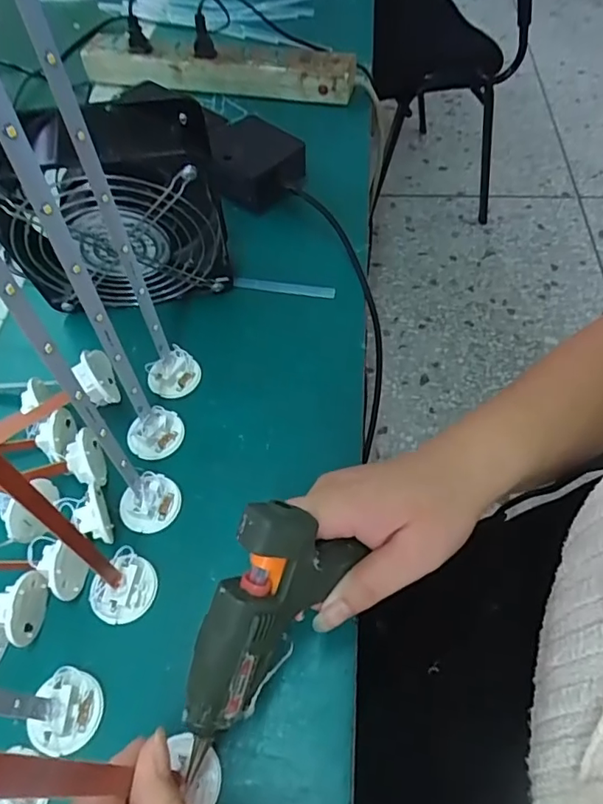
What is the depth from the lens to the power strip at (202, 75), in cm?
61.3
